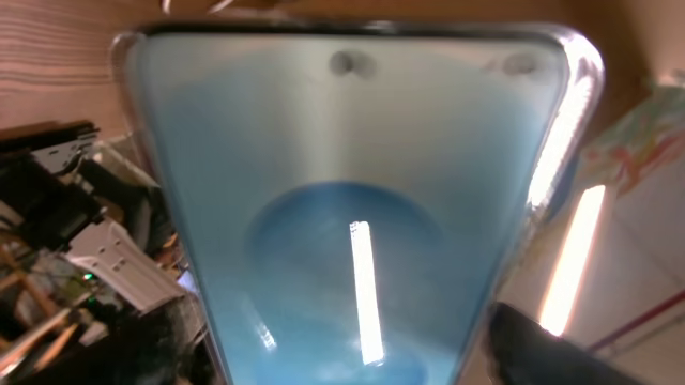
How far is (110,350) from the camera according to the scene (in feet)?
0.209

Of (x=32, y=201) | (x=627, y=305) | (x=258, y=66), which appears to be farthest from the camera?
(x=627, y=305)

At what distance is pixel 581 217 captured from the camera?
8.462ft

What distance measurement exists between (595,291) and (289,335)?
311.3 centimetres

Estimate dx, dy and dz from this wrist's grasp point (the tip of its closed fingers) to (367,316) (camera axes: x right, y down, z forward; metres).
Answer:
(0.008, 0.000, 0.000)

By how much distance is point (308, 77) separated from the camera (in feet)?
0.208

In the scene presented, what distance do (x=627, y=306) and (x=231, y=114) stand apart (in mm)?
3166

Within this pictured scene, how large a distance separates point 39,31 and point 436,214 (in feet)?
1.563

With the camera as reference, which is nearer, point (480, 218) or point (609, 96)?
point (480, 218)

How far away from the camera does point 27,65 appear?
0.380 m

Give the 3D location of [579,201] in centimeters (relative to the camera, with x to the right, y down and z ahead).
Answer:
(180.5, 6.2, 262.5)

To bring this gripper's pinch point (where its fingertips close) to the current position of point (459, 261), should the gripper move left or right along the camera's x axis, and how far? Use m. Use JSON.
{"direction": "right", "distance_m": 0.029}

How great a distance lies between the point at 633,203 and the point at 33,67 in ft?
10.635

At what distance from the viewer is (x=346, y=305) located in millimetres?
94

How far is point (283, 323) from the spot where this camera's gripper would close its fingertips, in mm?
16

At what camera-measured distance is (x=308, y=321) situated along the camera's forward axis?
9.7 centimetres

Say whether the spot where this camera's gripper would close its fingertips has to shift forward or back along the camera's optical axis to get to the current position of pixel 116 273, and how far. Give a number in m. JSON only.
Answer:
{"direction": "forward", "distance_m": 0.327}

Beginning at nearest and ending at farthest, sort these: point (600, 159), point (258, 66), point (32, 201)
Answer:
point (258, 66) → point (32, 201) → point (600, 159)

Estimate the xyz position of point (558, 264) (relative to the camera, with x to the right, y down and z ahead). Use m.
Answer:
(1.576, 0.523, 2.522)

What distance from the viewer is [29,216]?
43.7 centimetres

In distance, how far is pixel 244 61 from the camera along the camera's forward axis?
0.062 metres

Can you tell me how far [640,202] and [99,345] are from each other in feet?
10.640

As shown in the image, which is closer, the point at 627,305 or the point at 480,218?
the point at 480,218

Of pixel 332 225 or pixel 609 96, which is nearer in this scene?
pixel 332 225

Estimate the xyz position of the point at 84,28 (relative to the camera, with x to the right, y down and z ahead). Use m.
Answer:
(-0.305, -0.195, 0.404)

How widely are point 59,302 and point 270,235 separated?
194.0 cm

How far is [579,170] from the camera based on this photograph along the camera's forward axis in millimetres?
2709
